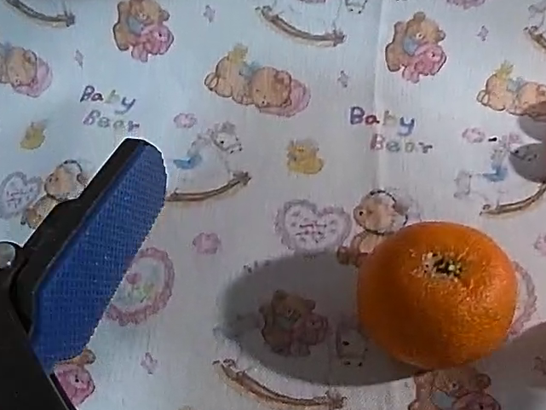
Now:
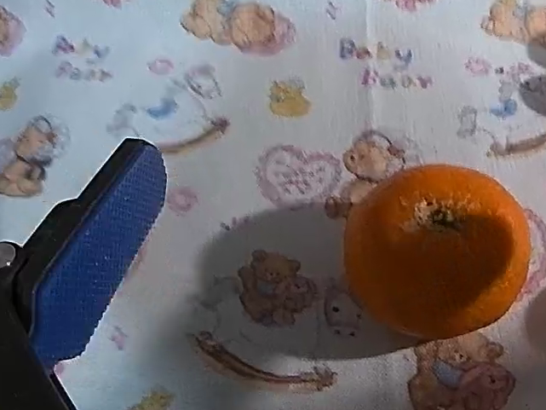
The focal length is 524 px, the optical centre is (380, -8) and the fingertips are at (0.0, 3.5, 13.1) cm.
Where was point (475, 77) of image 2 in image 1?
[471, 145]
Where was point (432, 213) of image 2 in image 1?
[436, 262]
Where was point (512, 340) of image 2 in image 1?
[498, 373]
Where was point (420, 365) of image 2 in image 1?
[419, 392]
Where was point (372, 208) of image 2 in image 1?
[382, 256]
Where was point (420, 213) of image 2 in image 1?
[427, 262]
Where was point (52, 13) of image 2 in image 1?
[81, 62]
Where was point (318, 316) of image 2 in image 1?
[329, 349]
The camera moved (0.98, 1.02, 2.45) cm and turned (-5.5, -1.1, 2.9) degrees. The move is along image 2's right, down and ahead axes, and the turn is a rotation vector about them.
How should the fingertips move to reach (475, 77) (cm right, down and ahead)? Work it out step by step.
In image 1: (471, 145)
Lens distortion: too large to triangulate
Depth by eye ≈ 20.9 cm
Right of the camera ≈ 3.9 cm
Down from the camera ≈ 3.5 cm
From the fingertips = (right, down, depth) - fingertips = (3.9, 3.5, 20.9) - (0.0, 3.5, 13.1) = (3.9, 0.0, 7.8) cm
Between the fingers? no
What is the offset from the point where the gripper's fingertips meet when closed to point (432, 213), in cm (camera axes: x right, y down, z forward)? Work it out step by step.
In image 1: (436, 262)
Lens distortion: too large to triangulate
Depth by eye ≈ 12.0 cm
Right of the camera ≈ 1.3 cm
Down from the camera ≈ 5.4 cm
From the fingertips = (right, down, depth) - fingertips = (1.3, 5.4, 12.0) - (0.0, 3.5, 13.1) = (1.3, 1.9, -1.1) cm
Between the fingers? maybe
